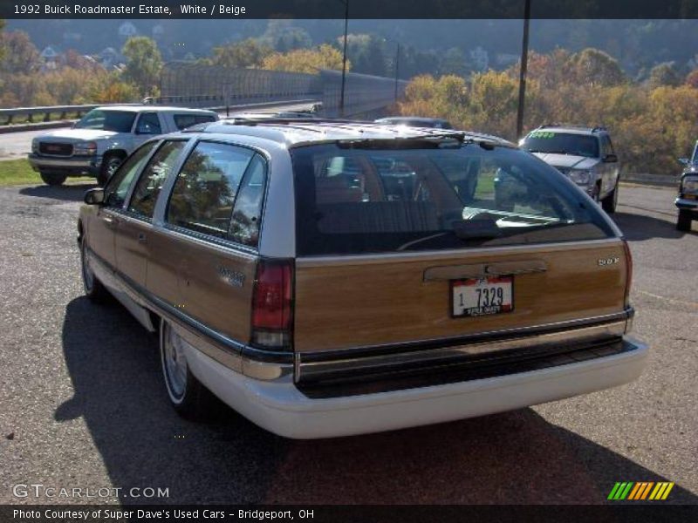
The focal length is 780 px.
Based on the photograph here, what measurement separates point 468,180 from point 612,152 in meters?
13.4

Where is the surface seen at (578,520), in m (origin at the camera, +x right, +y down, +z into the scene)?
(1.01, 1.14, 3.43)

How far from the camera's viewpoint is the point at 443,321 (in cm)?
361

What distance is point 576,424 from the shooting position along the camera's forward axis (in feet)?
14.8

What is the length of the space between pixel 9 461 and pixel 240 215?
1.66 meters

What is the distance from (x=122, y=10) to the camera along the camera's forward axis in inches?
1379

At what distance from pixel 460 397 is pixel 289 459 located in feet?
3.36

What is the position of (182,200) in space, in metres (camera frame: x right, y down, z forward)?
(-0.97, -0.36, 4.55)

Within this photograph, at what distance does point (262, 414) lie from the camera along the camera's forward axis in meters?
3.38

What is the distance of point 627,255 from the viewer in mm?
4191

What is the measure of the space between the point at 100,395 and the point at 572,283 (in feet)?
9.38

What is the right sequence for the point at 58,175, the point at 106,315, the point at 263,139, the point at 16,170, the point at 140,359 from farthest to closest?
the point at 16,170, the point at 58,175, the point at 106,315, the point at 140,359, the point at 263,139

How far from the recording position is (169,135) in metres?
5.25

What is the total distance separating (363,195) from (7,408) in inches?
96.5

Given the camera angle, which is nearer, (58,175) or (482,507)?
(482,507)

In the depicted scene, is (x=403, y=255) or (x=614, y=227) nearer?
(x=403, y=255)

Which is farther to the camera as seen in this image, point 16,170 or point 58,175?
point 16,170

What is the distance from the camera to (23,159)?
22.8 meters

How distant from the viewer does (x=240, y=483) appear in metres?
3.69

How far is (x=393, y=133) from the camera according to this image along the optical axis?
4270 millimetres

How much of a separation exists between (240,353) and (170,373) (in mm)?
1337

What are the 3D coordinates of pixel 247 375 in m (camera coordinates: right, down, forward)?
(-0.45, 0.50, 3.45)

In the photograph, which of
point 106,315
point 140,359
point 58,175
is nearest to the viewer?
point 140,359
